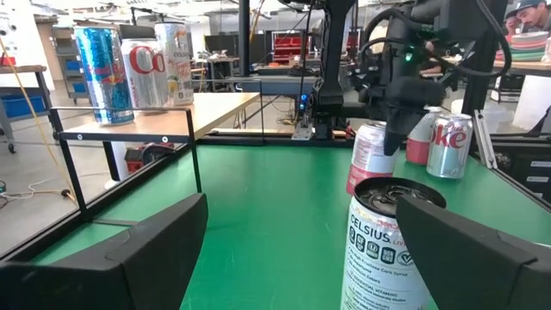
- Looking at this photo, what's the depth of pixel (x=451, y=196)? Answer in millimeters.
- 475 mm from the camera.
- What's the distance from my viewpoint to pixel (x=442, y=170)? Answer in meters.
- Roughly 0.542 m from the viewpoint.
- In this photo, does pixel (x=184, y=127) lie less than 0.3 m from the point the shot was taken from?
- No.
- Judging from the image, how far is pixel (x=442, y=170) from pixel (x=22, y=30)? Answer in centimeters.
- 595.2 cm
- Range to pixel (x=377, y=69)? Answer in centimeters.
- The camera is 38.8 cm from pixel (x=377, y=69).
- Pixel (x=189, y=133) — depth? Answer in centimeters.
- Roughly 34.4 cm from the viewpoint.
